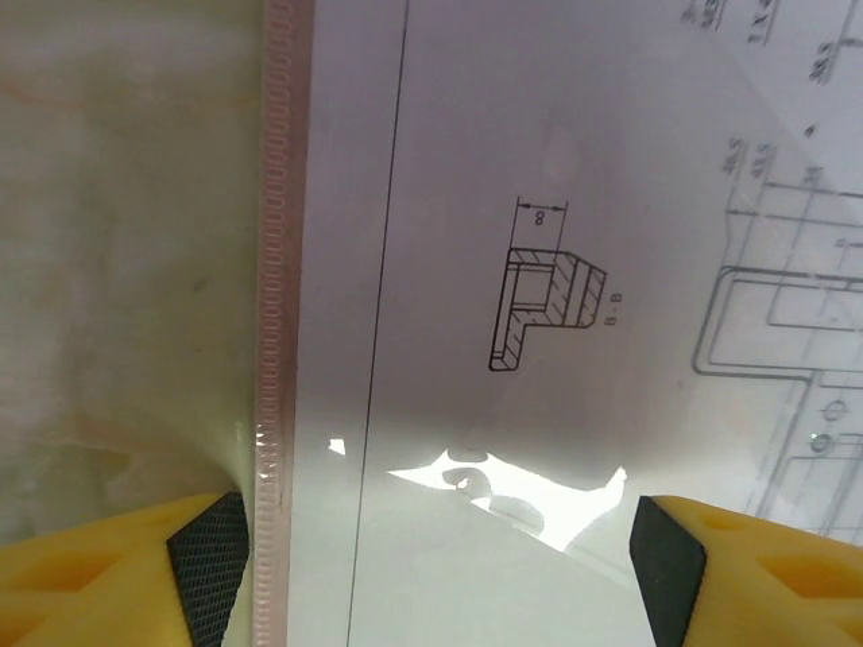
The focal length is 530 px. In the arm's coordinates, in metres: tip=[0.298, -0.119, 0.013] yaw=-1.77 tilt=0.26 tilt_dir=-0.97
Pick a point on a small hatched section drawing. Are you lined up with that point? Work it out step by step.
Small hatched section drawing: at (546, 303)
Spot straight below the gripper: (435, 482)
Offset right in the picture ≈ 0.018 m
Offset up in the picture ≈ 0.034 m
Picture right, in the arm's axes = (cos(yaw), sin(yaw)) = (cos(-1.77), sin(-1.77)) = (-0.198, -0.980)
Picture up, in the arm's axes = (-sin(yaw), cos(yaw)) = (0.980, -0.198)
Move = offset right * picture right + offset up * picture up = 0.018 * (-0.198, -0.980) + 0.034 * (0.980, -0.198) = (0.030, -0.024) m
Goal = tip + move = (0.298, -0.119) + (0.030, -0.024) = (0.328, -0.143) m
Distance to move = sqrt(0.030^2 + (-0.024)^2) = 0.038 m
Lined up (within 0.02 m)? 0.038 >= 0.02, so no
